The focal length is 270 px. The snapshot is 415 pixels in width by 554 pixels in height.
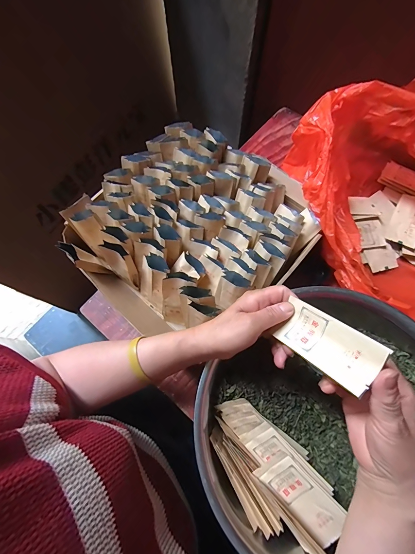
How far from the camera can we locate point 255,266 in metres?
0.402

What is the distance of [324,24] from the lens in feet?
1.753

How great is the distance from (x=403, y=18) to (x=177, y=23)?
18.76 inches

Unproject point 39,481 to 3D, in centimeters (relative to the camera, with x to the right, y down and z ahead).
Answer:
(-12.5, 15.2, 20.2)

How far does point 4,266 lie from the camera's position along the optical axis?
67.1 cm

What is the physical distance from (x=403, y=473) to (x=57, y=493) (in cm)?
28.8

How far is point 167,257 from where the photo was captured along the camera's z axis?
16.89 inches

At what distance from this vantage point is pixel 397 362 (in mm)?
382

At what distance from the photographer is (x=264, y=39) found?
0.544 metres

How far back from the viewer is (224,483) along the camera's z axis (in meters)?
0.330

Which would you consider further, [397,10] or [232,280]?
[397,10]

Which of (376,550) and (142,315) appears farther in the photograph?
(142,315)

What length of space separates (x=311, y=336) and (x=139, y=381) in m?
0.213

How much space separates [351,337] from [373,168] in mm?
449

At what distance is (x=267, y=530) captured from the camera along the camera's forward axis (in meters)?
0.314

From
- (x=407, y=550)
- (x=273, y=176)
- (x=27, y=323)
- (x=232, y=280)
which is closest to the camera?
(x=407, y=550)

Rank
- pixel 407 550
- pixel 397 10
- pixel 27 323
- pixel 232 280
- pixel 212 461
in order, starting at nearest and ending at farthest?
pixel 407 550 → pixel 212 461 → pixel 232 280 → pixel 397 10 → pixel 27 323

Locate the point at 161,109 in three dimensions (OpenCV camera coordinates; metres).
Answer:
(-0.130, -0.473, 0.768)

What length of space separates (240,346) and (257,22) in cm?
60.6

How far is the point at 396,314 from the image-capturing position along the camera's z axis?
0.368m

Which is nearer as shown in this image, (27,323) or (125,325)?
(125,325)

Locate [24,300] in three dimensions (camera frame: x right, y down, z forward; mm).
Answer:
(-737, 93, 1096)

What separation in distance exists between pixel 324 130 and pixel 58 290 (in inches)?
31.40
